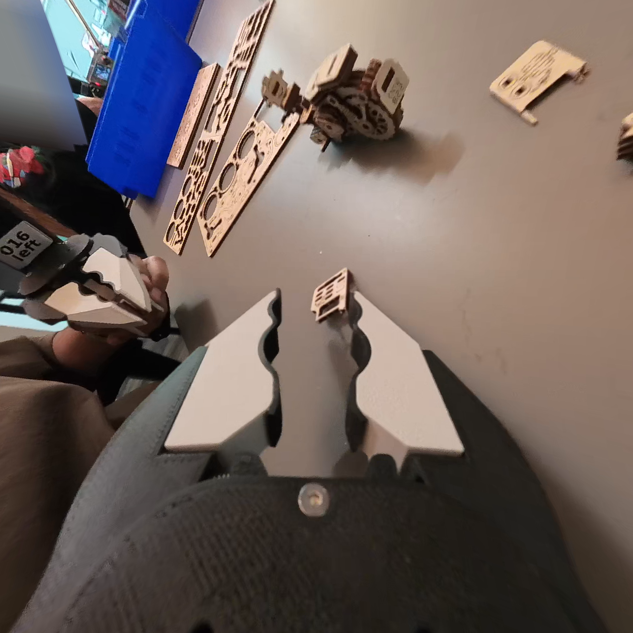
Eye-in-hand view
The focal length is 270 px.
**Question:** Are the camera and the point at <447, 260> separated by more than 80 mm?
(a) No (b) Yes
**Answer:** (b)

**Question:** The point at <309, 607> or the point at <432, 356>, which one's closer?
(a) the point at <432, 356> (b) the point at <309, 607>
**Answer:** (b)

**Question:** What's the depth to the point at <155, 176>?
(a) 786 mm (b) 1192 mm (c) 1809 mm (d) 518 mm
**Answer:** (d)

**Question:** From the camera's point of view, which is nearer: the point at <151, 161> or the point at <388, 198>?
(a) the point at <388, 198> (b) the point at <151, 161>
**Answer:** (a)

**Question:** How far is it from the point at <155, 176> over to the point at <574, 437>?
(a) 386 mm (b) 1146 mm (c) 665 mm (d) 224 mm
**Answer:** (c)

